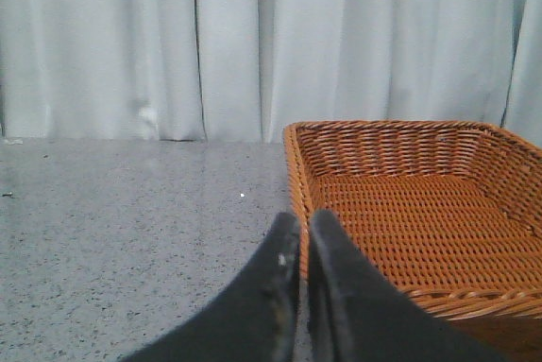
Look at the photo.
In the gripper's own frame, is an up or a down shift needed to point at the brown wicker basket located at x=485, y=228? down
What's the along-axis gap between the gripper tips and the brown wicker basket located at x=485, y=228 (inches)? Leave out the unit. 9.7
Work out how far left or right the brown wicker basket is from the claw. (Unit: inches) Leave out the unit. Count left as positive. -6.3
